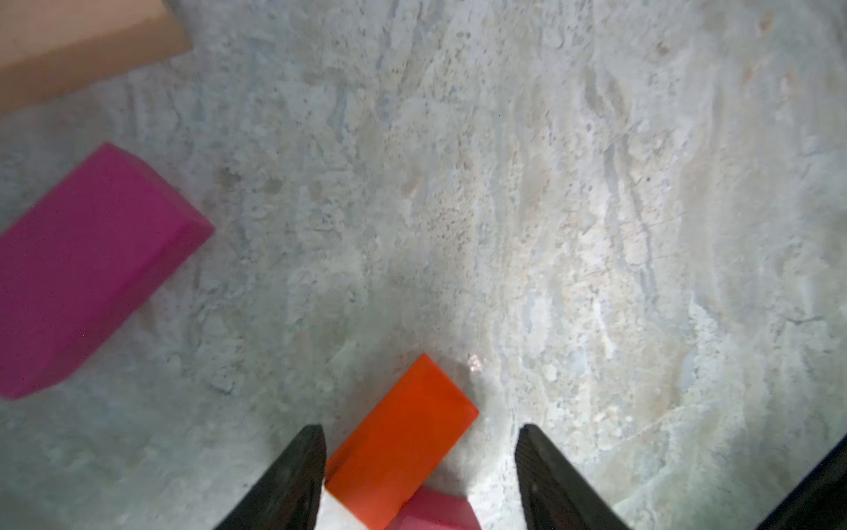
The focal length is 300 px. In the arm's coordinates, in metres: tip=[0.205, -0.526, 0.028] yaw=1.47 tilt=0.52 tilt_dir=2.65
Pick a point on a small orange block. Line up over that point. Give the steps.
Small orange block: at (402, 441)
Where the gripper would land: (418, 438)
Error right in the picture ≈ -0.005 m
Error up in the picture ≈ -0.001 m
Picture right, in the arm's axes = (cos(yaw), sin(yaw)) = (cos(1.47), sin(1.47)) = (0.101, 0.995)
Picture up, in the arm's axes = (-sin(yaw), cos(yaw)) = (-0.995, 0.101)
Move = error right × picture right + error up × picture up = -0.005 × (0.101, 0.995) + (-0.001) × (-0.995, 0.101) = (0.000, -0.005) m
Target = tip + move = (0.205, -0.526) + (0.000, -0.005) = (0.205, -0.531) m
Distance to move = √(0.000² + (-0.005)²) = 0.005 m
Lined up before moving (within 0.02 m)? 0.005 < 0.02, so yes
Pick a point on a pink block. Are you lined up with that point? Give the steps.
Pink block: at (435, 510)
Where the gripper would land: (418, 438)
Error right in the picture ≈ 0.008 m
Error up in the picture ≈ -0.027 m
Picture right, in the arm's axes = (cos(yaw), sin(yaw)) = (cos(1.47), sin(1.47)) = (0.101, 0.995)
Picture up, in the arm's axes = (-sin(yaw), cos(yaw)) = (-0.995, 0.101)
Move = error right × picture right + error up × picture up = 0.008 × (0.101, 0.995) + (-0.027) × (-0.995, 0.101) = (0.028, 0.005) m
Target = tip + move = (0.205, -0.526) + (0.028, 0.005) = (0.233, -0.521) m
Distance to move = √(0.028² + 0.005²) = 0.028 m
Lined up (within 0.02 m)? 0.028 ≥ 0.02, so no
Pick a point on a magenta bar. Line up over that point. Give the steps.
Magenta bar: at (87, 270)
Where the gripper would land: (418, 438)
Error right in the picture ≈ -0.087 m
Error up in the picture ≈ 0.051 m
Picture right, in the arm's axes = (cos(yaw), sin(yaw)) = (cos(1.47), sin(1.47)) = (0.101, 0.995)
Picture up, in the arm's axes = (-sin(yaw), cos(yaw)) = (-0.995, 0.101)
Move = error right × picture right + error up × picture up = -0.087 × (0.101, 0.995) + 0.051 × (-0.995, 0.101) = (-0.060, -0.081) m
Target = tip + move = (0.205, -0.526) + (-0.060, -0.081) = (0.145, -0.607) m
Distance to move = √((-0.060)² + (-0.081)²) = 0.101 m
Lined up before moving (within 0.02 m)? 0.101 ≥ 0.02, so no
